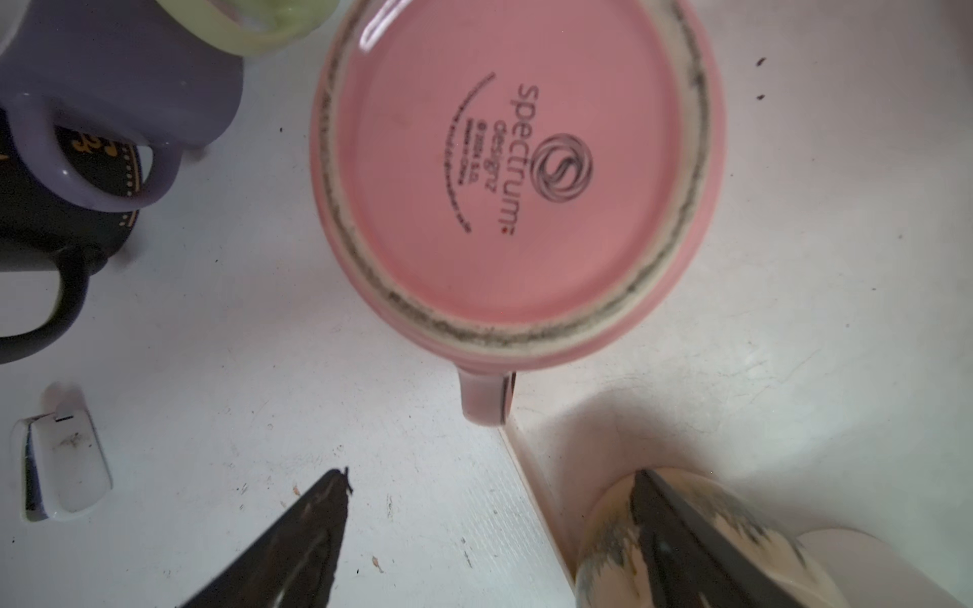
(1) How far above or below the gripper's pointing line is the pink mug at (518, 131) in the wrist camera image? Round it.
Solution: Up by 9 cm
